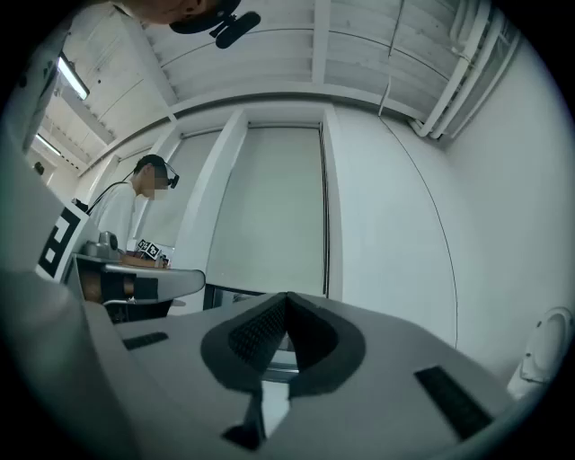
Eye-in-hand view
- Give a pixel on a blind, and its distance along the optical axis in cm. Return JSON.
- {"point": [269, 207], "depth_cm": 86.8}
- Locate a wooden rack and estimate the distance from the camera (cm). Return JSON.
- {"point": null, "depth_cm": null}
